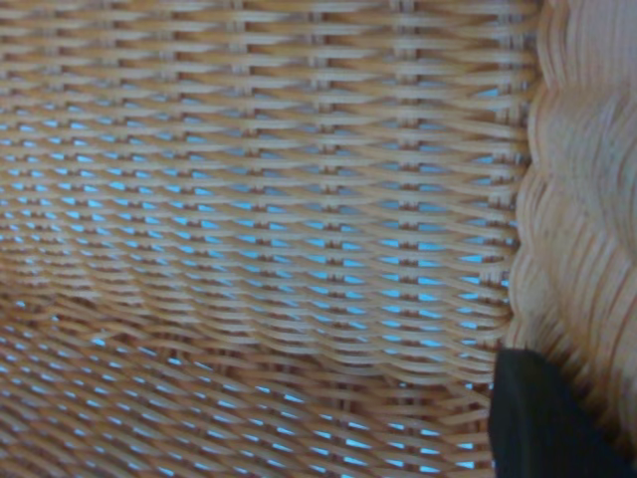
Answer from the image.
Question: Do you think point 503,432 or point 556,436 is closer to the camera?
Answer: point 556,436

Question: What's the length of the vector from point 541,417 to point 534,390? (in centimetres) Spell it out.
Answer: one centimetre

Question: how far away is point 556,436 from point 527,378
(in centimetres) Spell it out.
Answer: two centimetres

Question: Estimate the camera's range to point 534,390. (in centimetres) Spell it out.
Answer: eleven centimetres

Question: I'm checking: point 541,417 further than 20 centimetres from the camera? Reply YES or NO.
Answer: NO

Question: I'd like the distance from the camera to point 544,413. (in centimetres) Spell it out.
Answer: ten centimetres

